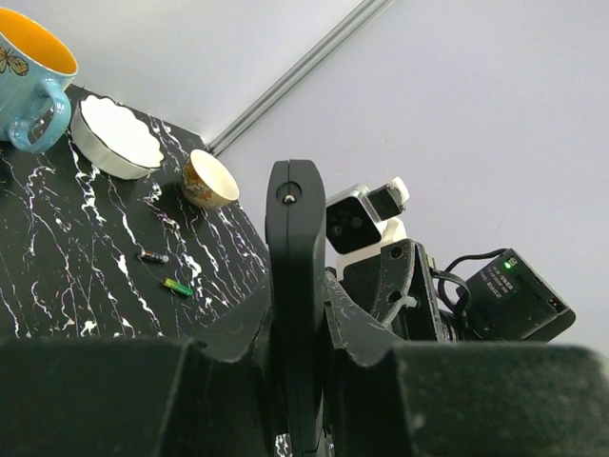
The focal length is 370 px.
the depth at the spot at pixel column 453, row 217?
Roughly 0.742 meters.
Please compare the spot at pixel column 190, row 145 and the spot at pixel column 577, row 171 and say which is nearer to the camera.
Going with the spot at pixel column 577, row 171.
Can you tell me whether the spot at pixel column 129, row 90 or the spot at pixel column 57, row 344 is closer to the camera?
The spot at pixel column 57, row 344, it seems.
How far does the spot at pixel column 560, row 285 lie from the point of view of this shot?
About 0.668 meters.
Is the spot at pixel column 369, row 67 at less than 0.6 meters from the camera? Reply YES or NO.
NO
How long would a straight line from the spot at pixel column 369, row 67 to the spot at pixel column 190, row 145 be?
0.432 meters
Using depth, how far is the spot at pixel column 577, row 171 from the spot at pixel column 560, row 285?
Best guess: 0.207 meters.
